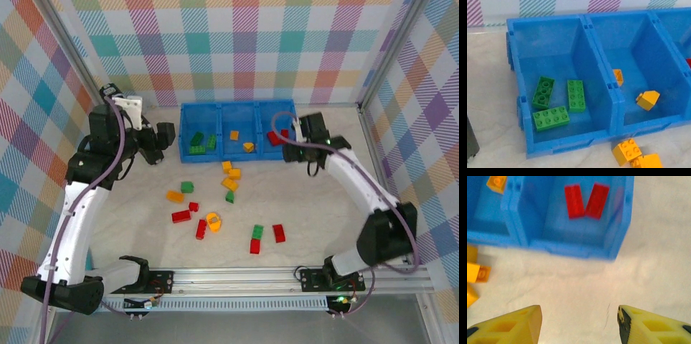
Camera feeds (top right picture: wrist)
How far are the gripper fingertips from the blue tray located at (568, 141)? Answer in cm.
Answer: 32.8
